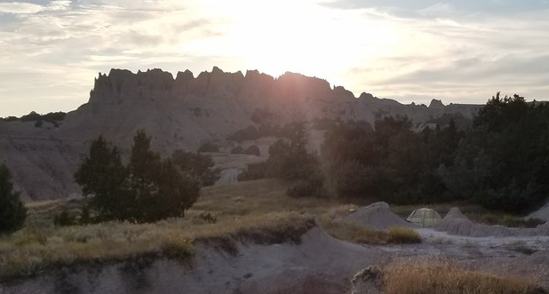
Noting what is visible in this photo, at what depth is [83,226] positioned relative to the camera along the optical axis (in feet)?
65.6

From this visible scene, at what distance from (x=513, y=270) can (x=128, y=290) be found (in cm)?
919

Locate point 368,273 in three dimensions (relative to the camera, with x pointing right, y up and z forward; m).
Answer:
(1.50, -2.02, 9.94)

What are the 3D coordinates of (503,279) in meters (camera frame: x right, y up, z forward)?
(3.29, -1.90, 8.89)

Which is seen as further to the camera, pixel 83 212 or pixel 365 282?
pixel 83 212

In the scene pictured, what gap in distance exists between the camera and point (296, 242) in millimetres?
18428

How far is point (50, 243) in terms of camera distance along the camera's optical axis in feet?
50.5

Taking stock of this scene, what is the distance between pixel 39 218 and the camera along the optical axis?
116 feet

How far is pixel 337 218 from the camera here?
3197 cm

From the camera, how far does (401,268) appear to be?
367 inches

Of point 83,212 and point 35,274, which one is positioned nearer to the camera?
point 35,274

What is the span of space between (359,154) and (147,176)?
2966cm

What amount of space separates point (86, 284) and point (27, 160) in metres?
67.5

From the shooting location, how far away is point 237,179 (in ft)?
261

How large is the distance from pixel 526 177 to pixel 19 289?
123ft

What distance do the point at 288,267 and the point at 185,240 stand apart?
8.94ft

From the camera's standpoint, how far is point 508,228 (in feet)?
96.9

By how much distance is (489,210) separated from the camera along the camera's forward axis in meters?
41.6

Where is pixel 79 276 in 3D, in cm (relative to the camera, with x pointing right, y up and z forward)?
(-428, -285, 1369)

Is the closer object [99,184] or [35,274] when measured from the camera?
[35,274]

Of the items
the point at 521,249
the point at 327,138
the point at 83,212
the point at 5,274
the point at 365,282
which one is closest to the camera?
the point at 365,282

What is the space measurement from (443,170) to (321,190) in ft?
38.7

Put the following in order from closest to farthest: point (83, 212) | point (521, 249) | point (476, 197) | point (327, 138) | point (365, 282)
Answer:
point (365, 282)
point (521, 249)
point (83, 212)
point (476, 197)
point (327, 138)
